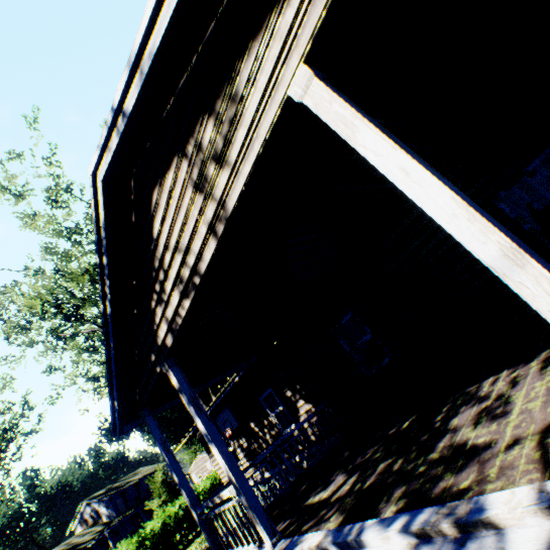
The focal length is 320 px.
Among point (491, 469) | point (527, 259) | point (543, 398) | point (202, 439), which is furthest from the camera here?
point (202, 439)

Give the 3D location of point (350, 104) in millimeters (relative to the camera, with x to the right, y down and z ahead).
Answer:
(569, -1297, 2595)

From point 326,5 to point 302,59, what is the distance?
13.8 inches

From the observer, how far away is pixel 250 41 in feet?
9.83

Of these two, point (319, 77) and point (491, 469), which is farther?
point (491, 469)

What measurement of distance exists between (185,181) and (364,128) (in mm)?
2442

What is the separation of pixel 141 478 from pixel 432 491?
193 ft

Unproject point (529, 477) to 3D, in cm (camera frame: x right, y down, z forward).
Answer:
(198, 160, 255)

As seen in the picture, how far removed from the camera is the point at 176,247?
15.2ft

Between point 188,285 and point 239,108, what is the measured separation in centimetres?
243

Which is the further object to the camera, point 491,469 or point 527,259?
point 491,469

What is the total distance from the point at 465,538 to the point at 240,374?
29.3 feet

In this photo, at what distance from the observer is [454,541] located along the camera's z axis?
245 cm

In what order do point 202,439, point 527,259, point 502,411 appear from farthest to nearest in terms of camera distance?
point 202,439 → point 502,411 → point 527,259

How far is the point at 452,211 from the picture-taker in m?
2.20

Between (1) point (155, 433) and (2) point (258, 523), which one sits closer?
(2) point (258, 523)

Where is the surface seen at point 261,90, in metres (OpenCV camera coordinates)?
(-0.13, -1.66, 3.02)

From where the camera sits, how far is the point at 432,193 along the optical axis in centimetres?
226

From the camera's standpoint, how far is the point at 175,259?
472 cm

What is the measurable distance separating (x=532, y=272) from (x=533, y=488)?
1.56 m

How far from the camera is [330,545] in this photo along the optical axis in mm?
3552

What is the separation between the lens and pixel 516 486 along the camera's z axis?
255cm

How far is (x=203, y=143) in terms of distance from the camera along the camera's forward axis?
3.73 m
